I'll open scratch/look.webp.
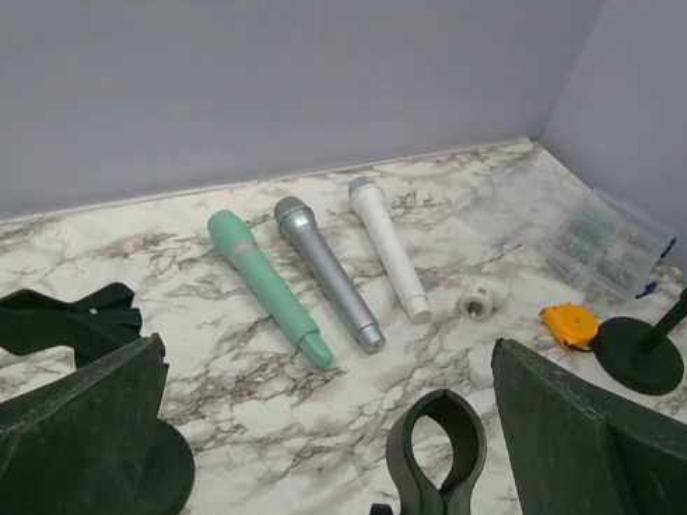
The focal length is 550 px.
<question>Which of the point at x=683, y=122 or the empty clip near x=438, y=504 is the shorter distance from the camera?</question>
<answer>the empty clip near x=438, y=504</answer>
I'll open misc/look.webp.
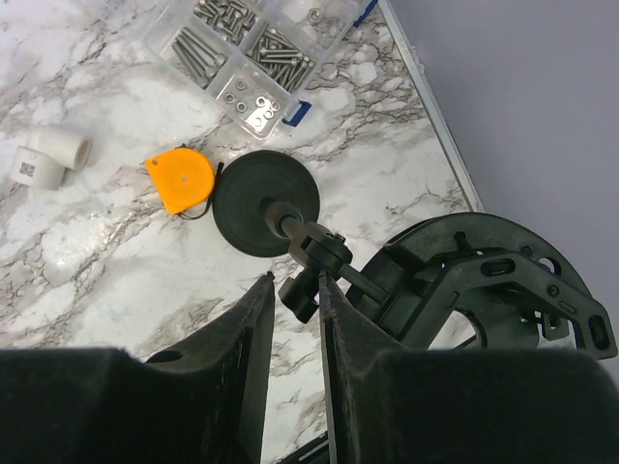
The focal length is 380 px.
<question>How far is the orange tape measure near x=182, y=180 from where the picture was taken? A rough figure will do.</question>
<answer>36 centimetres</answer>
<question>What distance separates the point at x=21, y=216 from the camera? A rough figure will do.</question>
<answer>36 centimetres</answer>
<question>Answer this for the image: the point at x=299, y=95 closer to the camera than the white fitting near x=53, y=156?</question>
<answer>nope</answer>
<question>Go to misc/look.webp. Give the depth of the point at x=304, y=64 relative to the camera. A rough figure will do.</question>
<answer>38 centimetres</answer>
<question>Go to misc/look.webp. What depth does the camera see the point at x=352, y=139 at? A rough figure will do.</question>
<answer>41 centimetres</answer>
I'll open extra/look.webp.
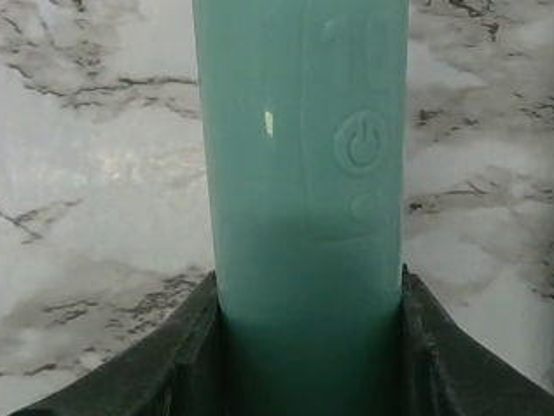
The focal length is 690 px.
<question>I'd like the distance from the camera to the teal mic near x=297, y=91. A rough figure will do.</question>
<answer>10 centimetres</answer>
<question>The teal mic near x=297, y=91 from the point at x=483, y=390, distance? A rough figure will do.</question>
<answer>5 centimetres</answer>
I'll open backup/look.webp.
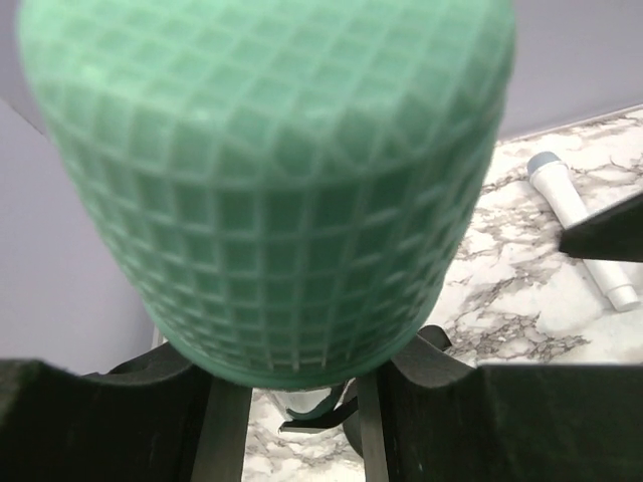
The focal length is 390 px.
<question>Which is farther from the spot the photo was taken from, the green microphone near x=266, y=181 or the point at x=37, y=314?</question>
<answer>the point at x=37, y=314</answer>
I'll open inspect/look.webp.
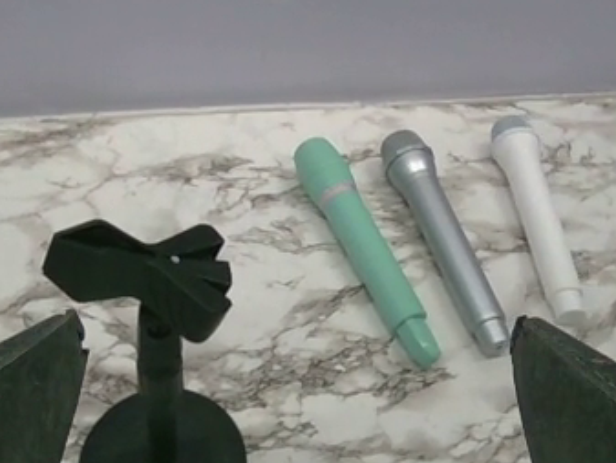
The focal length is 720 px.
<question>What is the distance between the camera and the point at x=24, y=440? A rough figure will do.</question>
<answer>12 centimetres</answer>
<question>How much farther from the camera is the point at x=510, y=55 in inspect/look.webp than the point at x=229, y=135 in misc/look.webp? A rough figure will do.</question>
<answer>41 centimetres</answer>
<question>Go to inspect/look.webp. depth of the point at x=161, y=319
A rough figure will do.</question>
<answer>34 centimetres</answer>
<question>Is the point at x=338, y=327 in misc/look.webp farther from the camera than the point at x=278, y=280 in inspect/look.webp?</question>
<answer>nope</answer>
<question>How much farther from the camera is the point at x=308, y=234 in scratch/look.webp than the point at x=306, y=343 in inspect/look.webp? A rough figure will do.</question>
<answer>11 centimetres</answer>
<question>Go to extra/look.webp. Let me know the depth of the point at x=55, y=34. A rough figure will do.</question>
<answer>18 centimetres</answer>
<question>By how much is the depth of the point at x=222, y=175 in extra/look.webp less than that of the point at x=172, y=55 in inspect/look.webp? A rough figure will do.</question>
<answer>57 centimetres</answer>
